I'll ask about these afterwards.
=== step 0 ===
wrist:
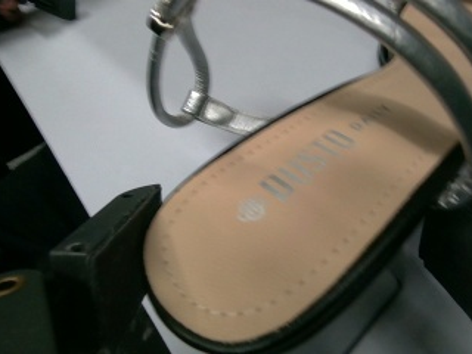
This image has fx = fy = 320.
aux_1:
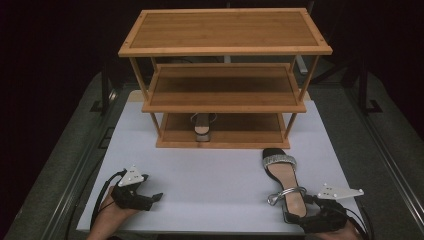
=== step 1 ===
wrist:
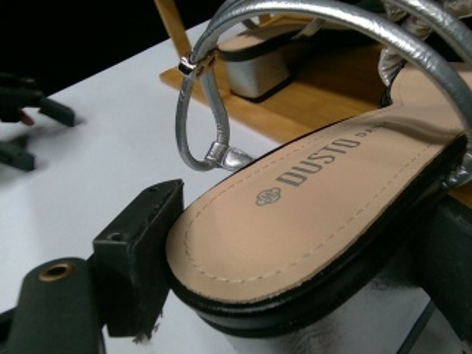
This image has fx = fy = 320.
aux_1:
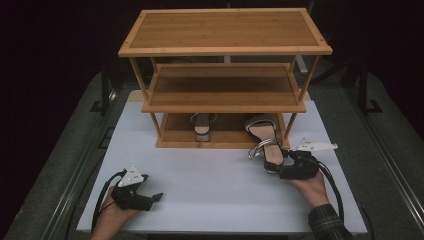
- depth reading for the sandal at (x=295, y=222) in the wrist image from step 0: 7 centimeters
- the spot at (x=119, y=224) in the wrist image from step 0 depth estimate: 7 centimeters
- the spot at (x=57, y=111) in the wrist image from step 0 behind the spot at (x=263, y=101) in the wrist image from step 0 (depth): 8 centimeters
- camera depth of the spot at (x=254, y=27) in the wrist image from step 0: 22 centimeters
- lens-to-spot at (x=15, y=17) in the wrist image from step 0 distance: 42 centimeters
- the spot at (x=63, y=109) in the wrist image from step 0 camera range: 25 centimeters
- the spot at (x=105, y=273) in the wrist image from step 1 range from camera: 7 centimeters
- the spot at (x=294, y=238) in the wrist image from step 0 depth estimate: 7 centimeters
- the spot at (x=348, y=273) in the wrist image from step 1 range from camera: 6 centimeters
